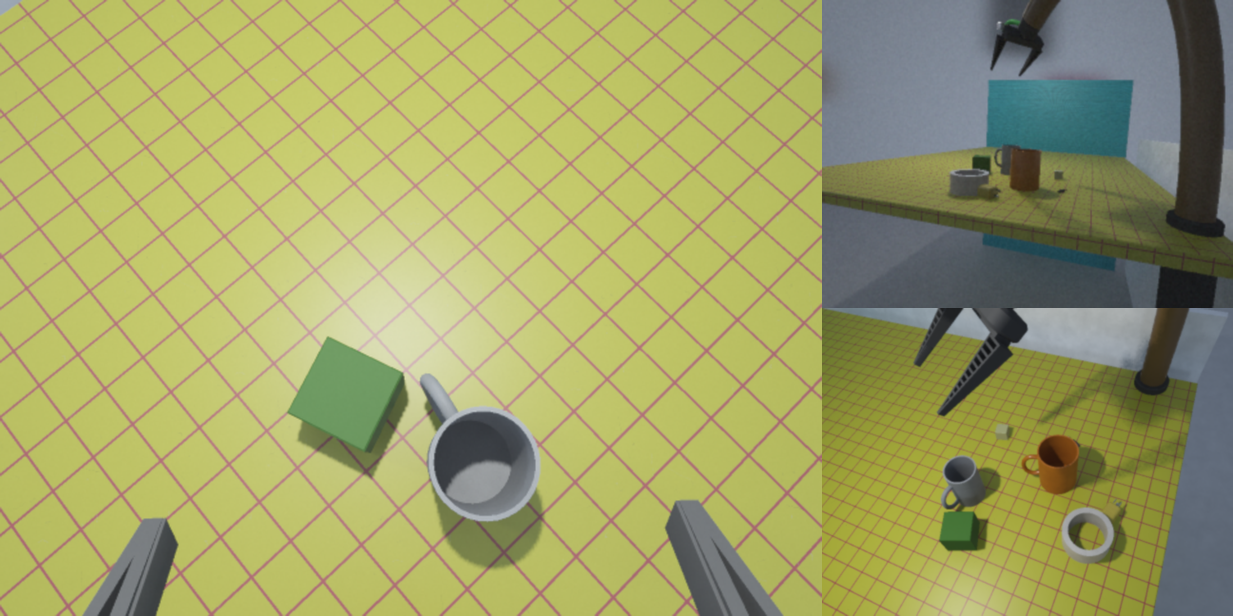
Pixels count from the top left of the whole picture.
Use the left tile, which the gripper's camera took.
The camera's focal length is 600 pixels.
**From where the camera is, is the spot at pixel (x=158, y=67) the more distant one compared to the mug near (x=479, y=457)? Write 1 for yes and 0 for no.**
1

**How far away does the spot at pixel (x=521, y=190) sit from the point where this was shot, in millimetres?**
526 millimetres

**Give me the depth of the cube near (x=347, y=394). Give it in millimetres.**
424 millimetres

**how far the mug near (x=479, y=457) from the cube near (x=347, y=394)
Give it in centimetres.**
12.1 centimetres

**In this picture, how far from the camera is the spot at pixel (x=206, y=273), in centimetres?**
51.1 centimetres

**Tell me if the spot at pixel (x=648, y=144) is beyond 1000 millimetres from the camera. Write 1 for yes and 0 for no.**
0

